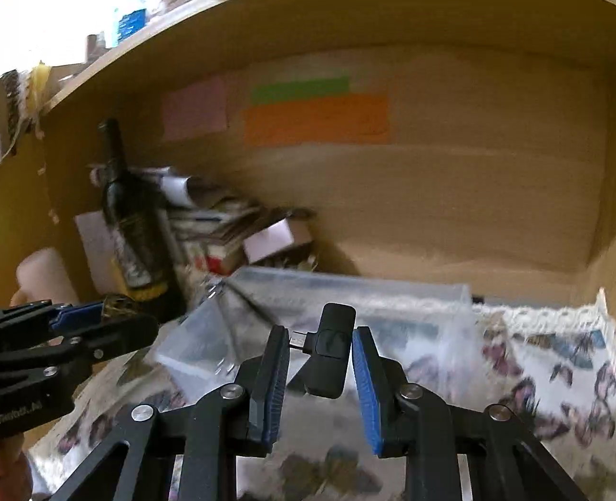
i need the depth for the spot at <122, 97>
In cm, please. 39
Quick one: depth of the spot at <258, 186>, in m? 0.44
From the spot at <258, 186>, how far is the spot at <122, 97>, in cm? 31
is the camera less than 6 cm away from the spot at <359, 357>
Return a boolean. False
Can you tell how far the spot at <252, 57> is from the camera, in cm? 32
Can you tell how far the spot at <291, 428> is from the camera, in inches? 9
